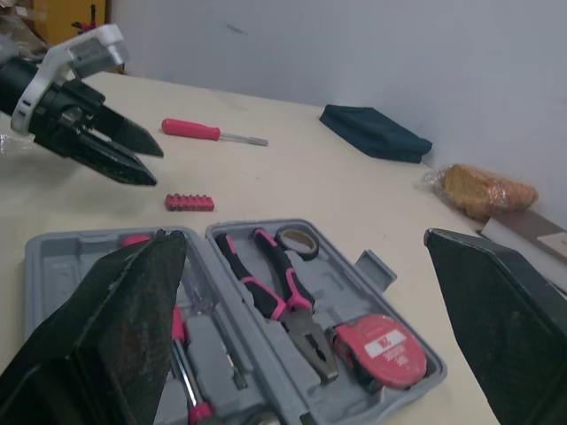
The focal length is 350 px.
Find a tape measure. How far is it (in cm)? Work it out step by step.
Location: (384, 356)
Edge pixels: (357, 320), (407, 387)
Apparent size = √((407 - 357)² + (387 - 320)²) = 84 px
Real size ≈ 5.5 cm
Depth = focal length × real size / apparent size = 350 × 5.5 / 84 = 22.9 cm
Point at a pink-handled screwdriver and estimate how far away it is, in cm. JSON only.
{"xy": [175, 127], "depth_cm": 51.0}
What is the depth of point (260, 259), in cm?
31.3
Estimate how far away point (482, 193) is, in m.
0.568
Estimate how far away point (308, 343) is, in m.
0.237
